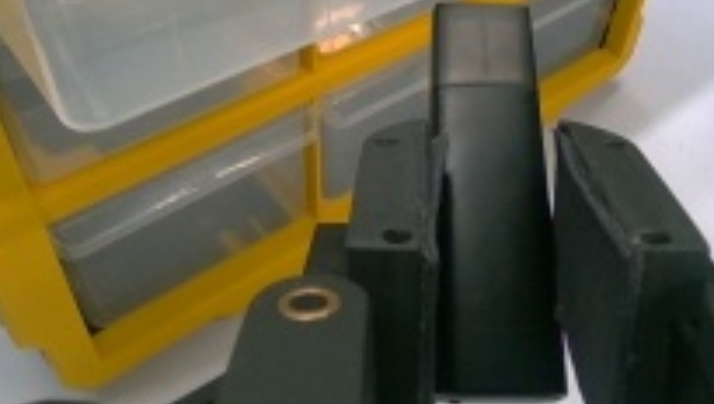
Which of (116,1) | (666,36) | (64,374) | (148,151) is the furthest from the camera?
(666,36)

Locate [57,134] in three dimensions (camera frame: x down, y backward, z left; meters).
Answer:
(-0.023, -0.260, 0.100)

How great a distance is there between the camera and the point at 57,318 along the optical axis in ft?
0.990

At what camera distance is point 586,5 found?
0.447 meters

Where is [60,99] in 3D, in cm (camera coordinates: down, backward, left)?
(-2.0, -15.0, 5.7)

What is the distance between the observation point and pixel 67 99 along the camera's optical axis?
15.0cm

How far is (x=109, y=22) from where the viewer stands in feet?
0.476

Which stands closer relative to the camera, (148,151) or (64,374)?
(148,151)

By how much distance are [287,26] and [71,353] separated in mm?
204

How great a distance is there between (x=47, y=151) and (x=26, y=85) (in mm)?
29

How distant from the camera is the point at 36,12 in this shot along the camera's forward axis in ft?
0.445

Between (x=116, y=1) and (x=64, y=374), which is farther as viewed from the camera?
(x=64, y=374)

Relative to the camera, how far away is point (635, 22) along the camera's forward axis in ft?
1.553

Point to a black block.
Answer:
[489, 231]

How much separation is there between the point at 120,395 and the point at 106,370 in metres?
0.018

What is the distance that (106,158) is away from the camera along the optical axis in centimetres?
28.0

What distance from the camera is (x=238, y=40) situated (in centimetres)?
16.6

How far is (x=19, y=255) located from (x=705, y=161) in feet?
1.269
